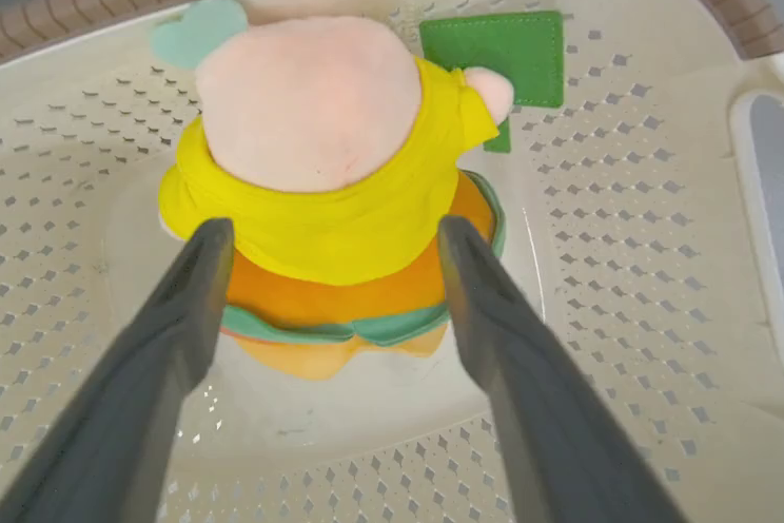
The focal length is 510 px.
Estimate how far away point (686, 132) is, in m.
0.18
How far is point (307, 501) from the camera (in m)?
0.26
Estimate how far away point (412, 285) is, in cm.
21.7
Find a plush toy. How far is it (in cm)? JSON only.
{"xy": [335, 128], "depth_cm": 16.3}
